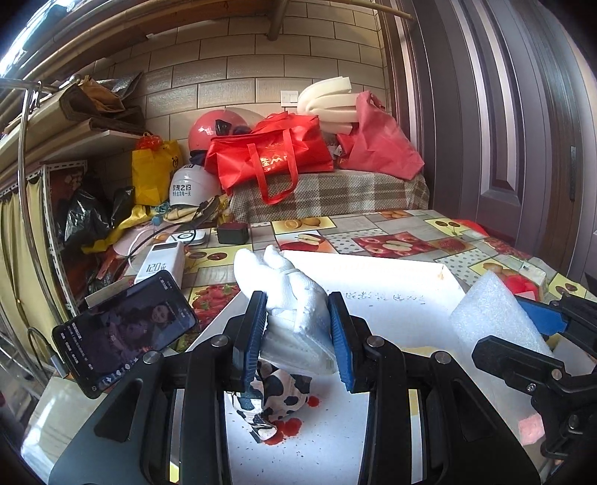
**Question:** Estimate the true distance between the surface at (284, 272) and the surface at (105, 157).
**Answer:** 115.1 cm

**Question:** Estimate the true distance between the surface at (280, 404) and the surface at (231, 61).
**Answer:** 122.7 cm

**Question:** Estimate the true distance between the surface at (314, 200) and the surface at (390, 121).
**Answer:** 43.0 cm

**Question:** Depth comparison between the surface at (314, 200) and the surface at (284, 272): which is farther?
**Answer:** The surface at (314, 200)

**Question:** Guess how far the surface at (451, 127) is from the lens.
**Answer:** 70.4 cm

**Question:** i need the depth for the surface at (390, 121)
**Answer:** 71.9 cm

